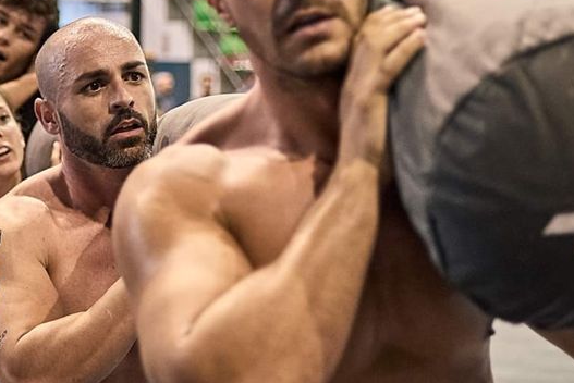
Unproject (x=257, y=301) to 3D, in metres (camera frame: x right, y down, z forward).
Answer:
(-0.03, 0.11, 1.21)

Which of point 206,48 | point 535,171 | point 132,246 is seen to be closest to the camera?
point 535,171

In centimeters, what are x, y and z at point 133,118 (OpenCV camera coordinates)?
(-26, -12, 211)

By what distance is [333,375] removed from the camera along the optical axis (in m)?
1.42

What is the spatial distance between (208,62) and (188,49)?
0.87ft

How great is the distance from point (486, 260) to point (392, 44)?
0.77 ft

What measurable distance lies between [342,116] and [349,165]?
5 centimetres

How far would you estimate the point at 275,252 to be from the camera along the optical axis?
4.49 ft

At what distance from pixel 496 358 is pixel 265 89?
5.22 m

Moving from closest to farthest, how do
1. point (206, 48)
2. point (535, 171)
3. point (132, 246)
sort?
point (535, 171)
point (132, 246)
point (206, 48)

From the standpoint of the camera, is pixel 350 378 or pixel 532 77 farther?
pixel 350 378

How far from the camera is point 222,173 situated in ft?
4.59

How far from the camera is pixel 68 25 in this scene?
2.19m

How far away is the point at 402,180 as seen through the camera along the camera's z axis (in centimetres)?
122

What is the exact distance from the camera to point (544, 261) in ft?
3.81

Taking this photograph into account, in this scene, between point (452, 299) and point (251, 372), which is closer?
point (251, 372)

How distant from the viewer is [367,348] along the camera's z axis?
1.42 m

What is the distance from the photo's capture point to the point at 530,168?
1136mm

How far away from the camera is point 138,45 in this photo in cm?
224

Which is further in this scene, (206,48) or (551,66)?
(206,48)

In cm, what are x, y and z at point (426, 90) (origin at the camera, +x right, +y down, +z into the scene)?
(13, -10, 120)

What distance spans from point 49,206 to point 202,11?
12065 millimetres

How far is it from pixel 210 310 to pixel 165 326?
5 centimetres
